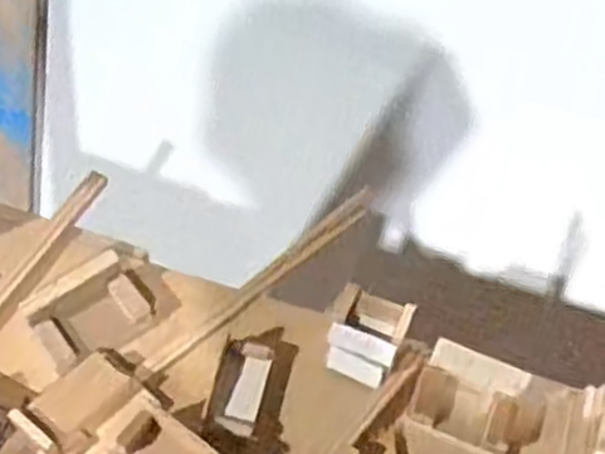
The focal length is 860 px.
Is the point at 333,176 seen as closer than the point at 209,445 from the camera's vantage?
No

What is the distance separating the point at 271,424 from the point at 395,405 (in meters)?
0.10

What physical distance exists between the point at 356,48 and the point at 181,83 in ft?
0.88

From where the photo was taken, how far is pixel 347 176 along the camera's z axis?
126.0 centimetres

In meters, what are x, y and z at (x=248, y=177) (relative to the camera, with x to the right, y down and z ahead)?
(-0.084, -0.076, 1.328)

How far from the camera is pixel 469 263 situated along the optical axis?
124.8 cm

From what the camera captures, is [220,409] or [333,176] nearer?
[220,409]

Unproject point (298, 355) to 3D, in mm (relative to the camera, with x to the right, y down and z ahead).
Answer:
(-3, 109, 732)

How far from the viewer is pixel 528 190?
1204 millimetres

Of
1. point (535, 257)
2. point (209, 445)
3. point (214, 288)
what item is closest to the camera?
point (209, 445)

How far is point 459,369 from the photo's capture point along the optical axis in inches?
27.10

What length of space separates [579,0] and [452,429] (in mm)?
697

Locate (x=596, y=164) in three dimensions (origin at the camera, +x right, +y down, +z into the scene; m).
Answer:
(0.389, -0.083, 1.171)

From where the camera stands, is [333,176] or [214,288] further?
[333,176]

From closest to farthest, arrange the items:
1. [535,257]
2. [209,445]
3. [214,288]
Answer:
1. [209,445]
2. [214,288]
3. [535,257]

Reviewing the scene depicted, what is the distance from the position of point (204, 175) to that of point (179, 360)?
64.9cm

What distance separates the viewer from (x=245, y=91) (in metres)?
1.29

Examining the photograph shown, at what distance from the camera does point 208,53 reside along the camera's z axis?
1.28 metres

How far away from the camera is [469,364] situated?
0.69m

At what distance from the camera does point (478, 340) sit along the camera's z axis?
4.090 feet

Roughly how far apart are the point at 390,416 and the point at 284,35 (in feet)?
2.37

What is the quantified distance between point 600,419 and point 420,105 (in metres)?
0.64

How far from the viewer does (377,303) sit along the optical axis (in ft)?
2.20
